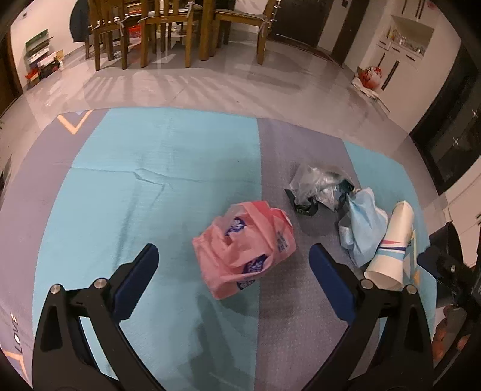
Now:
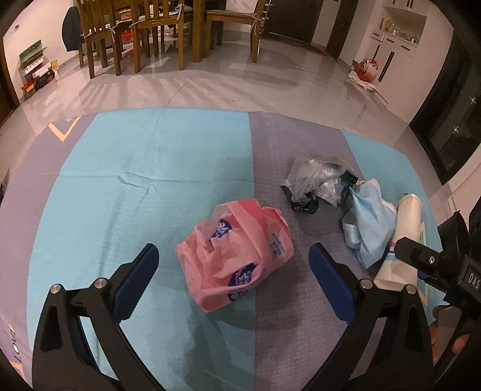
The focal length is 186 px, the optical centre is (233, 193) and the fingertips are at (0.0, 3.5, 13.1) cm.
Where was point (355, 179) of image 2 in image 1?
[352, 187]
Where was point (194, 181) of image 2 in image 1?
[206, 180]
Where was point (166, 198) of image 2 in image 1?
[181, 195]
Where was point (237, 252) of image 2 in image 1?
[252, 245]
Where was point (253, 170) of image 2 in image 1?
[261, 173]
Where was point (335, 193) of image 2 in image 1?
[333, 199]
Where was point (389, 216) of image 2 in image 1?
[381, 221]
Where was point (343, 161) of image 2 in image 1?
[342, 171]
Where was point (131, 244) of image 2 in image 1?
[148, 237]
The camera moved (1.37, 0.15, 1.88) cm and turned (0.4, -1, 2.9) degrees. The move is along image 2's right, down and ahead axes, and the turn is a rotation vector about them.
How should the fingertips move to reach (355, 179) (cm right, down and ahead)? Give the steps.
In image 1: (352, 187)
Lens distortion: too large to triangulate
Depth ≈ 15.7 cm
Right of the camera ≈ 12.2 cm
Down from the camera ≈ -1.4 cm
Offset = (right, down, depth) − fingertips = (12.2, -1.4, 15.7) − (0.0, 3.5, 13.1) = (12.2, -4.9, 2.6) cm
Is that point where the fingertips would close? no
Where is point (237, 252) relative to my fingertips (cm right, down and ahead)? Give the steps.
In image 1: (252, 245)
Lens distortion: small
Corrected for the turn = (252, 245) rotated by (-0.4, 1, -2.9) degrees = (258, 245)
Parallax in x = 258 − 237 = 21 px
Pixels from centre = 258 − 233 = 25 px
Depth = (focal length × move right − pixels from centre × move ahead) ÷ parallax = (186 × 1.37 − 25 × 1.88) ÷ 21 = (254.82 − 47) ÷ 21 = 207.82 ÷ 21 = 9.9 cm
Right of the camera ≈ 0.2 cm
Down from the camera ≈ 3.3 cm
Offset = (right, down, depth) − fingertips = (0.2, 3.3, 9.9) − (0.0, 3.5, 13.1) = (0.2, -0.2, -3.2) cm
Is that point where the fingertips would close? maybe
